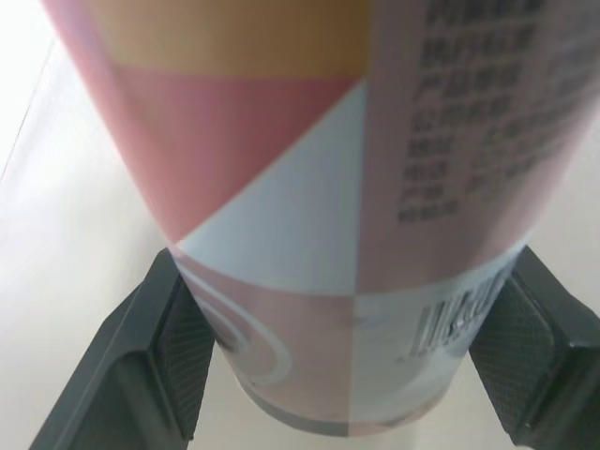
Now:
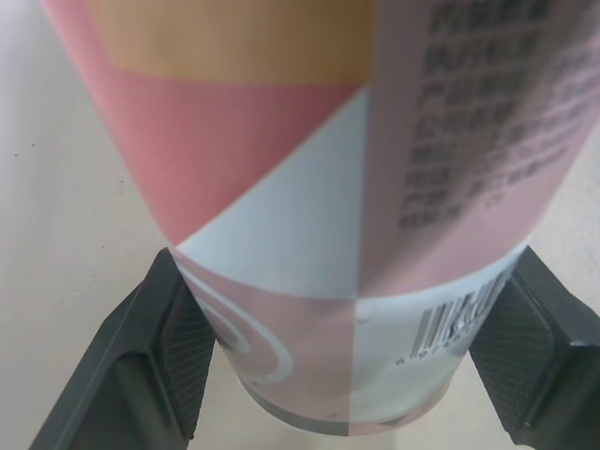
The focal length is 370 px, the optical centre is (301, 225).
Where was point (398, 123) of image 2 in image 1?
moved
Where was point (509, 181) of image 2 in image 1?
moved
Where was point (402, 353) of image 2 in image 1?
moved
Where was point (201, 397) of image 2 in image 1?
on the gripper
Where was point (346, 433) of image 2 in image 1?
on the gripper
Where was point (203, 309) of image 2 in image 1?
on the gripper
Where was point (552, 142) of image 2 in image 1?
moved
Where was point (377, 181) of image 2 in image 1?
moved
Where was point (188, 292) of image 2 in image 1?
on the gripper
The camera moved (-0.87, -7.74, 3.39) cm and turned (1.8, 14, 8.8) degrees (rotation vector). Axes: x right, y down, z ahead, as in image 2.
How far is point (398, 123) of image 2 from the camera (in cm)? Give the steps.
In image 1: it moved, so can't triangulate
Depth: about 3.9 cm
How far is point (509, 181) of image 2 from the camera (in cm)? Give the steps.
In image 1: it moved, so can't triangulate
Depth: about 4.9 cm
